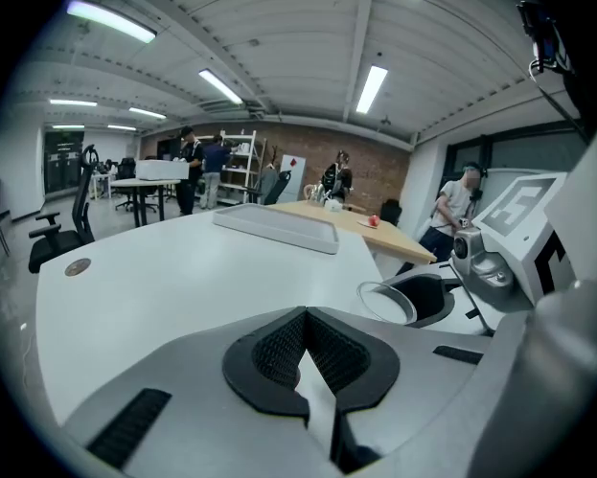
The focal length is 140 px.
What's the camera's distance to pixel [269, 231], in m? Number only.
0.36
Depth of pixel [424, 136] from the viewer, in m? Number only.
2.12
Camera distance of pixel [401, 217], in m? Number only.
3.05
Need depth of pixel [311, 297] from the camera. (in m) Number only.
0.21
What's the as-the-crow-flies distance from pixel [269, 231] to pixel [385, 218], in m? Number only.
3.76
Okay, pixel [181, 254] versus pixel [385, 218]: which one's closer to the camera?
pixel [181, 254]
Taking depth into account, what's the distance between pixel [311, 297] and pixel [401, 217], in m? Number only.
3.83
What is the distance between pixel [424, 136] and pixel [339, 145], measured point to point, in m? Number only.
2.00
